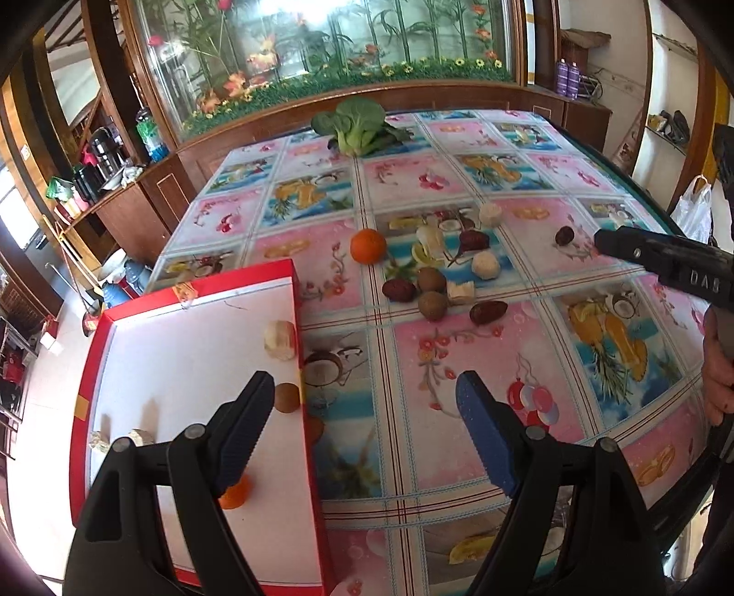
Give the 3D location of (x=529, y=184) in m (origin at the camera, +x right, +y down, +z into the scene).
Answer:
(0.229, -0.162, 0.317)

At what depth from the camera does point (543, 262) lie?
23.3 cm

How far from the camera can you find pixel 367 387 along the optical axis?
0.190 metres

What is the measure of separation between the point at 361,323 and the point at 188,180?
1435 mm

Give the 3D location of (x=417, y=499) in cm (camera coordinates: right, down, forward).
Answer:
(3.2, 11.8, 13.7)

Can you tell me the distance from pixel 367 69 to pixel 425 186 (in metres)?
1.084

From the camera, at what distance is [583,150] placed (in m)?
0.397

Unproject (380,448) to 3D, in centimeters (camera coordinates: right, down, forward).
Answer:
(1.0, 9.3, 16.2)

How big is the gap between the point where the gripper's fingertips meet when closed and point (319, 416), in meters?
0.074

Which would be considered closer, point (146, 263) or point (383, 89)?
point (383, 89)

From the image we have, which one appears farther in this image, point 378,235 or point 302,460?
point 378,235

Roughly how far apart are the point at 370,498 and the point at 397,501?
0.016 meters

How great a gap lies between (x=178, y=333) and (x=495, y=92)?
1.531m

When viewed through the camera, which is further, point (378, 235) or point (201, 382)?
point (378, 235)

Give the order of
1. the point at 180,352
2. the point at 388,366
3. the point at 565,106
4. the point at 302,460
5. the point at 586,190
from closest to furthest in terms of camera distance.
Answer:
the point at 302,460
the point at 388,366
the point at 180,352
the point at 586,190
the point at 565,106

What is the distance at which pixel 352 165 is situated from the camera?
0.402m

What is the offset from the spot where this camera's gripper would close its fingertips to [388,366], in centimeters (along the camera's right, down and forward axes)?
(1.8, 1.1, 6.7)

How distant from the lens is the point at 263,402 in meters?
0.094

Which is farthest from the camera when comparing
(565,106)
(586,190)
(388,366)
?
(565,106)

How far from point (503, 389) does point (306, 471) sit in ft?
0.465

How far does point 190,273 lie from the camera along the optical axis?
0.296 m

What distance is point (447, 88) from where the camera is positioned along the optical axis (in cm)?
97.6

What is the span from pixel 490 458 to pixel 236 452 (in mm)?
77

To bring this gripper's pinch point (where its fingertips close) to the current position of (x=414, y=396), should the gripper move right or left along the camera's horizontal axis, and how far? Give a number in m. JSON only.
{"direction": "right", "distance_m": 0.035}

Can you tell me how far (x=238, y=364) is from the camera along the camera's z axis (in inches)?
8.20

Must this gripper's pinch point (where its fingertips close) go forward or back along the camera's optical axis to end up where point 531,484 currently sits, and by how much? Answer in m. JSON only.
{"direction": "back", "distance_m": 0.081}

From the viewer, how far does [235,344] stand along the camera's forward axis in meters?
0.221
